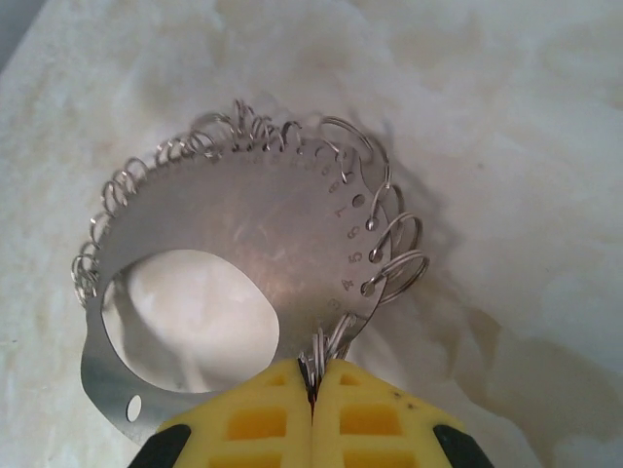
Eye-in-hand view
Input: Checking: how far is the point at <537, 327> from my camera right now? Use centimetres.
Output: 9.8
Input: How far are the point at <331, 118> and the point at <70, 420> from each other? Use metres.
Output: 0.192
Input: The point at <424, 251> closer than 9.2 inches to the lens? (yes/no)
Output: yes
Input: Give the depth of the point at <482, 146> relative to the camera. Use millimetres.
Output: 117
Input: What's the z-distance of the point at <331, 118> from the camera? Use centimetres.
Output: 15.1
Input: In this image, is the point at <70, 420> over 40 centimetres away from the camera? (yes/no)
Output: no
